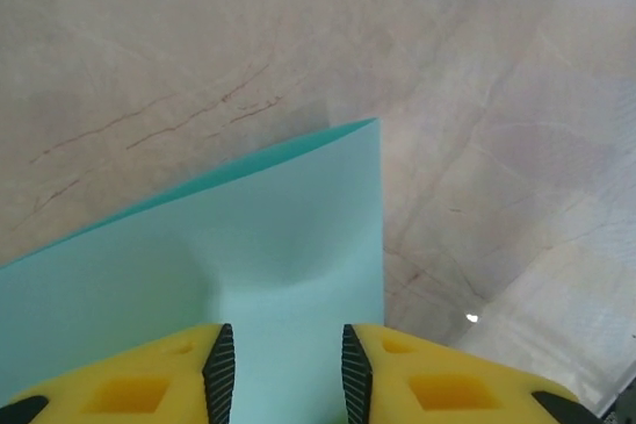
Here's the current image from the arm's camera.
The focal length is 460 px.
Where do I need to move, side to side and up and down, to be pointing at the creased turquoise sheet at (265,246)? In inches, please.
0.2 inches to the left and 0.6 inches up
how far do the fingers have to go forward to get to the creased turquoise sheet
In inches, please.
0.6 inches
